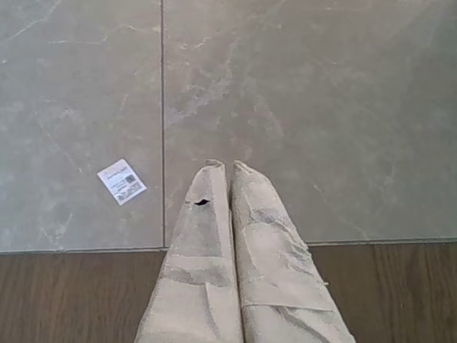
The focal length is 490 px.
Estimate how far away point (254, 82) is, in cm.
92.1
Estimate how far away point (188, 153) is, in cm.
85.0
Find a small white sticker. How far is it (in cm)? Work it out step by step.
Location: (121, 180)
Endpoints: (110, 165), (133, 197)
Apparent size = √((133 − 110)² + (197 − 165)²) = 39 px
True size ≈ 6.9 cm
Depth = focal length × true size ÷ apparent size = 490 × 6.9 ÷ 39 = 86.7 cm
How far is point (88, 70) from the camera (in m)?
0.941
